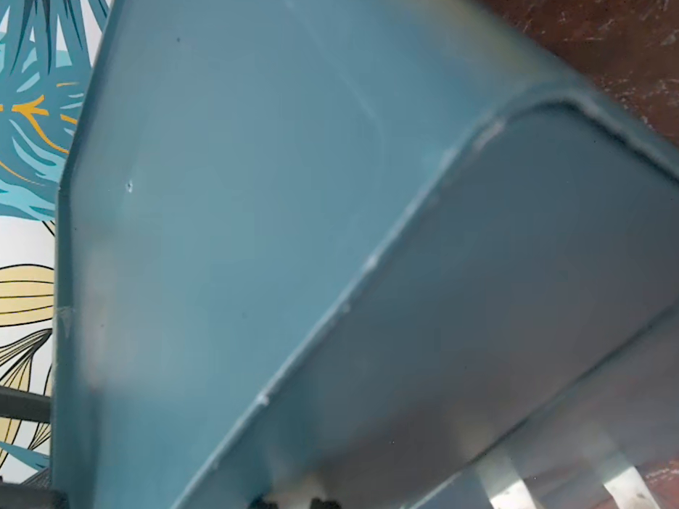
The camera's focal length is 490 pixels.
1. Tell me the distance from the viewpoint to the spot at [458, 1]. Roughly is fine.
7 cm.
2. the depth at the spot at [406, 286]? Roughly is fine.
7 cm.
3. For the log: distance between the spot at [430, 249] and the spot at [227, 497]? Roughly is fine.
6 cm.
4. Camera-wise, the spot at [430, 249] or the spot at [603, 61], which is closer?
The spot at [430, 249].
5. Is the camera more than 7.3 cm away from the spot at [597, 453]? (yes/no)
Yes.
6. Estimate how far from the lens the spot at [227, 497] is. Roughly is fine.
9 cm.
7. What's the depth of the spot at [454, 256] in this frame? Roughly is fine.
6 cm.
